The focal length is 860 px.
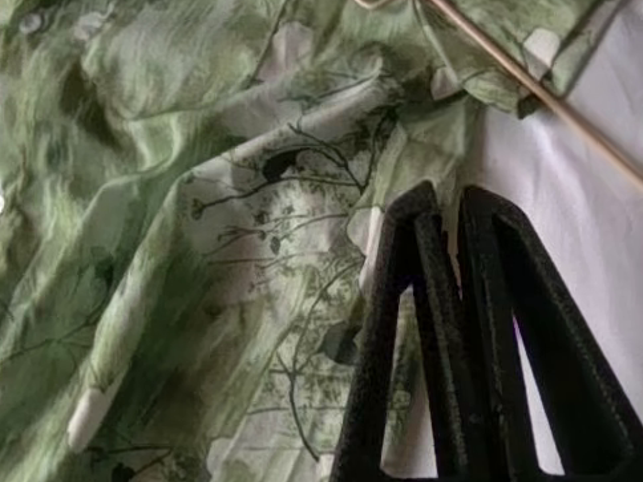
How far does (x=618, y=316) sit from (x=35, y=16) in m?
0.343

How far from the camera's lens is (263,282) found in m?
0.405

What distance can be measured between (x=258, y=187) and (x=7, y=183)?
0.148 m

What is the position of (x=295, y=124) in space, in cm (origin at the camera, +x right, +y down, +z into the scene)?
(-1.1, -5.3, 38.7)

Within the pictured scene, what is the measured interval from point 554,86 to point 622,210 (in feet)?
0.208

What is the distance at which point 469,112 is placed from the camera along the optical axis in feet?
1.252

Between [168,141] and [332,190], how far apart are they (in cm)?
8.7

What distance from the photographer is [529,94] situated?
36.8 cm

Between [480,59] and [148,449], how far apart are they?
234 mm

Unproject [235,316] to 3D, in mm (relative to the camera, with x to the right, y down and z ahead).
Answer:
(-40, 36, 406)

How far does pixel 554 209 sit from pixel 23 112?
278 mm

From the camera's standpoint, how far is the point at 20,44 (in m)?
0.470

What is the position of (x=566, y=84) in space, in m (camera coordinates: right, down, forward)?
(0.108, -0.069, 0.366)

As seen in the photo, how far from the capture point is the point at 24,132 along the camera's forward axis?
0.459m

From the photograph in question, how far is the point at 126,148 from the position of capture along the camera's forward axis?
441mm

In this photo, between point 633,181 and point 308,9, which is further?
point 308,9

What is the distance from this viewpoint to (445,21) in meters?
0.394

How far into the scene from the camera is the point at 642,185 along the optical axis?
1.131 feet

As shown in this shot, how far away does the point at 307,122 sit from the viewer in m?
0.386
